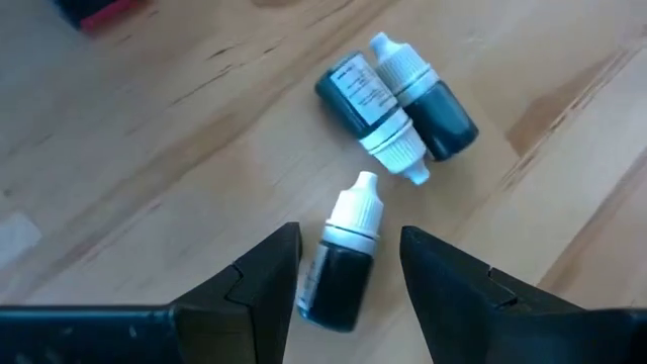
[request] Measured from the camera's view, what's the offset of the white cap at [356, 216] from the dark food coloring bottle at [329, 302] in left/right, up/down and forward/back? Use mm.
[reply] 8 right, 25 up, 2 forward
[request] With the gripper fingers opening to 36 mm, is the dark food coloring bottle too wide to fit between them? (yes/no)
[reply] No.
